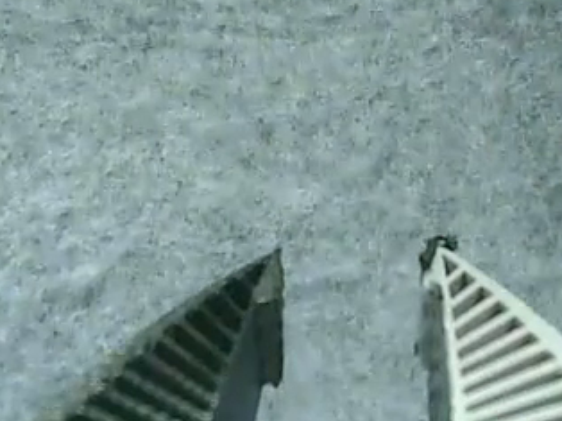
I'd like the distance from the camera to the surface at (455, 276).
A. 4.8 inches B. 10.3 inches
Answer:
A
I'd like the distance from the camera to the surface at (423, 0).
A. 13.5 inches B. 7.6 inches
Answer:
B
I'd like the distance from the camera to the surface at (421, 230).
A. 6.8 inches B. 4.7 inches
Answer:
A
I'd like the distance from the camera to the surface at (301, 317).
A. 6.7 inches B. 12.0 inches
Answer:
A
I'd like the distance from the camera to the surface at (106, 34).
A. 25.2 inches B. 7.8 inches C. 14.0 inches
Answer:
B
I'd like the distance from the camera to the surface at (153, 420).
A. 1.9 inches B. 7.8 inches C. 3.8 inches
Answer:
C
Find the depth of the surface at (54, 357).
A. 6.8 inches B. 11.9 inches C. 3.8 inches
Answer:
A
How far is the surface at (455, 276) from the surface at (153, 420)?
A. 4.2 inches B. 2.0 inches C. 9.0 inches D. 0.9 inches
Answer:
B
